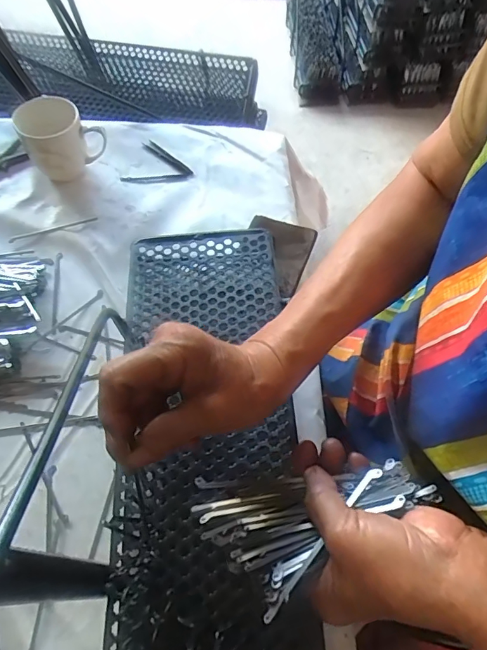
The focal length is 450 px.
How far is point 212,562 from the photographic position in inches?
12.45

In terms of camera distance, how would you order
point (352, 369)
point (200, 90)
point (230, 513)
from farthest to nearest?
point (200, 90) > point (352, 369) > point (230, 513)

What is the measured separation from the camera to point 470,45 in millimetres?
1476

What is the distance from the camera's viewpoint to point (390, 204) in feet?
1.119

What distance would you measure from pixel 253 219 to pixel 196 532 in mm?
371

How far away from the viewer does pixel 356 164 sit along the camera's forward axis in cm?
144.4

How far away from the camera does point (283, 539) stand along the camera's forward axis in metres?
0.280

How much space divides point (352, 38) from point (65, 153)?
1.412 meters

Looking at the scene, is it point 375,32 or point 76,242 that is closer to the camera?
point 76,242

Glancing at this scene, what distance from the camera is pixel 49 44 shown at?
0.801m

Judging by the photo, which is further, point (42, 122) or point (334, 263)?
point (42, 122)

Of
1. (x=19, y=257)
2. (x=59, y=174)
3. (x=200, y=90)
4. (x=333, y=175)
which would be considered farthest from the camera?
(x=333, y=175)

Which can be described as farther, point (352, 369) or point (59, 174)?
point (59, 174)

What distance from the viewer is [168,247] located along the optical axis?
0.459 m

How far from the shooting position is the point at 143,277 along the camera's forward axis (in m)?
0.442

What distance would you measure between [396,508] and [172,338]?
168 mm

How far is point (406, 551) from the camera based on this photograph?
0.235 meters

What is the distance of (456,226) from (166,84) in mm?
682

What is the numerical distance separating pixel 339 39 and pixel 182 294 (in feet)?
5.356

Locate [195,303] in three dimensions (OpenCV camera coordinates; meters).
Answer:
(-0.045, -0.020, 0.423)

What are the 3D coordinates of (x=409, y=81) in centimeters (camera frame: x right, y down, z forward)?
(57.2, -83.6, 153.0)

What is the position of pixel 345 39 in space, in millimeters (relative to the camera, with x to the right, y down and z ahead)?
(370, -1038, 1617)

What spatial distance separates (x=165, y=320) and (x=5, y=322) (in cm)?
19.6
